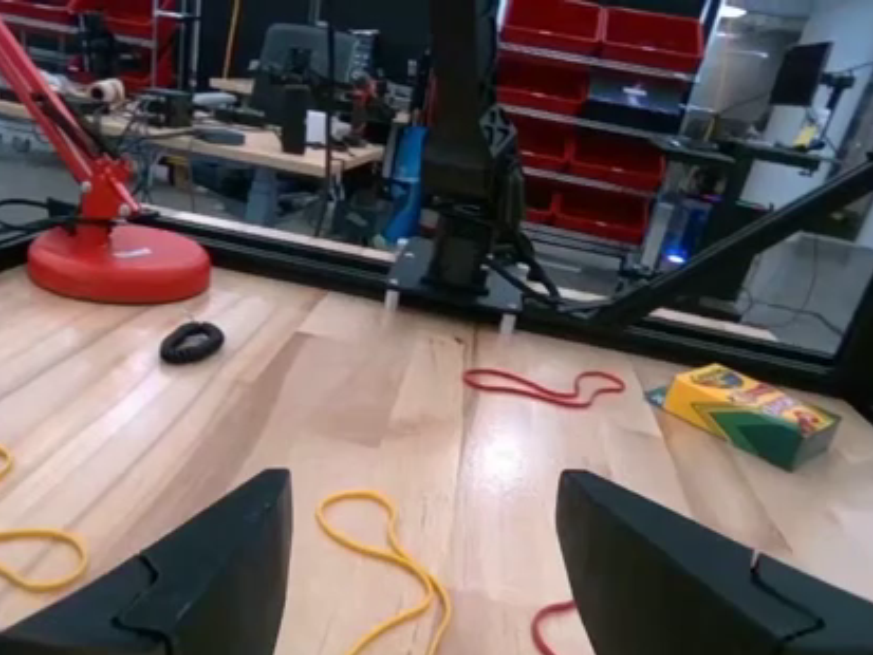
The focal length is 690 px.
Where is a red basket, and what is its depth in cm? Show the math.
Pixel: (654, 41)
Edges: (604, 33), (703, 47)
Size in pixels = sqrt((703 - 604)^2 + (47 - 33)^2) = 100 px
Actual size: about 49.1 cm
Depth = focal length * actual size / size in pixels = 690 * 49.1 / 100 = 338.8 cm
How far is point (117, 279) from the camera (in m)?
0.531
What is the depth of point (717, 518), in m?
0.385
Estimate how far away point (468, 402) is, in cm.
47.3
